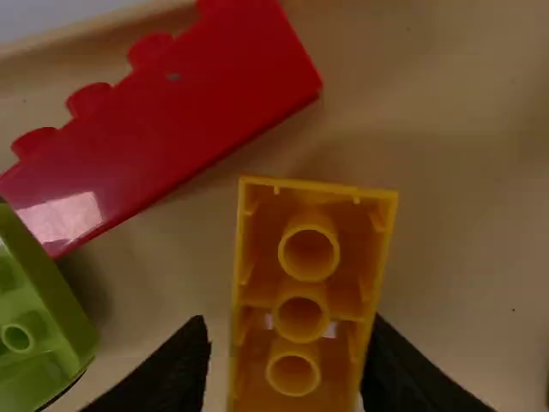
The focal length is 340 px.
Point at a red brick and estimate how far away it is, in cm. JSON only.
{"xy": [198, 103], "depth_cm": 6.1}
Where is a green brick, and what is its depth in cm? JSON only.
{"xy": [43, 318], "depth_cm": 8.8}
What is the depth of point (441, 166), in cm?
8.8
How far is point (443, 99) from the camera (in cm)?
8.4
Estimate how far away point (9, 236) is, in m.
0.086
